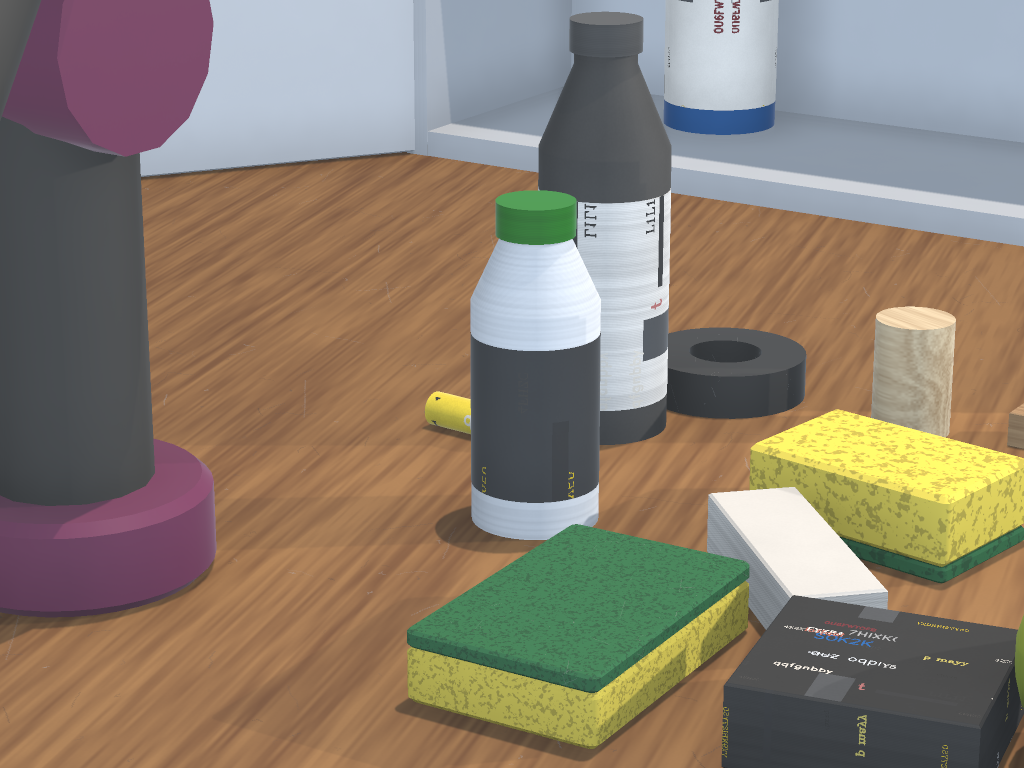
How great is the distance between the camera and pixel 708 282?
50.63 inches

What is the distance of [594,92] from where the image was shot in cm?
102.1

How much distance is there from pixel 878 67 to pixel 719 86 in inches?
4.10

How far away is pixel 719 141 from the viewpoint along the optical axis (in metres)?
1.517

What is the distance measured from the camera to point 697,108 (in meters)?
1.532

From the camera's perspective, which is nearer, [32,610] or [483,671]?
[483,671]

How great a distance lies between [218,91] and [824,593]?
2.427 feet

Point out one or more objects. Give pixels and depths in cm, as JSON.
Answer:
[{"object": "sponge", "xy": [578, 634], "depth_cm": 81.3}]

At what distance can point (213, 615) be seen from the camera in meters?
0.891

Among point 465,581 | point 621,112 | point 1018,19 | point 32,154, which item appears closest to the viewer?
point 32,154

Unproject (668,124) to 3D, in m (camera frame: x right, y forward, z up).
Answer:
(0.096, 1.554, 0.158)

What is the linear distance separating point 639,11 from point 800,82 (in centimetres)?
12.1

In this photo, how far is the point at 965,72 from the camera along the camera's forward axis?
1.522 meters

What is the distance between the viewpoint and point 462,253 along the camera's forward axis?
133.8 centimetres

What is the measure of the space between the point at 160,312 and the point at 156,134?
37.9cm

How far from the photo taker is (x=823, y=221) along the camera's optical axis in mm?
1400

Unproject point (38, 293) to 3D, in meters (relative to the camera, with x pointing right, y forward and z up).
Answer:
(-0.162, 0.870, 0.031)

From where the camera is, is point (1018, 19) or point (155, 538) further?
point (1018, 19)
